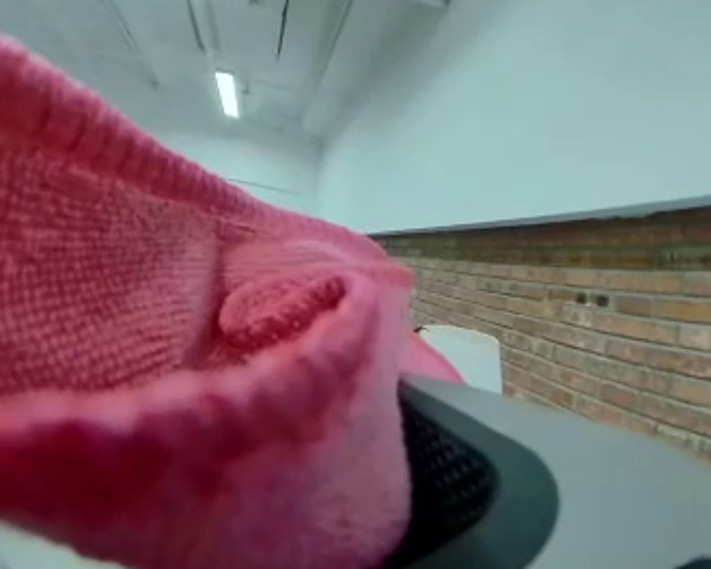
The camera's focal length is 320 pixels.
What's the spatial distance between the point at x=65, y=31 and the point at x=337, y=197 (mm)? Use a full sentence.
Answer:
Between the point at x=65, y=31 and the point at x=337, y=197, the distance is 3810 mm.
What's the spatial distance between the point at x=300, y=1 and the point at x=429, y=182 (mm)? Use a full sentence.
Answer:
Between the point at x=300, y=1 and the point at x=429, y=182, the distance is 1833 mm.
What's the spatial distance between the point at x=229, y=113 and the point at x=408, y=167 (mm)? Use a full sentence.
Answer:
Between the point at x=229, y=113 and the point at x=408, y=167, the distance is 3060 mm.
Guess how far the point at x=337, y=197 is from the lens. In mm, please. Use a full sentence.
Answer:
Relative to the camera, the point at x=337, y=197 sits at a depth of 3261 mm.
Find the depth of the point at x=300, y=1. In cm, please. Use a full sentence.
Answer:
The camera sees the point at x=300, y=1 at a depth of 183.9 cm.
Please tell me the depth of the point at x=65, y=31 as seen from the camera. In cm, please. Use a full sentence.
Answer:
From the viewpoint of this photo, the point at x=65, y=31 is 215.1 cm away.
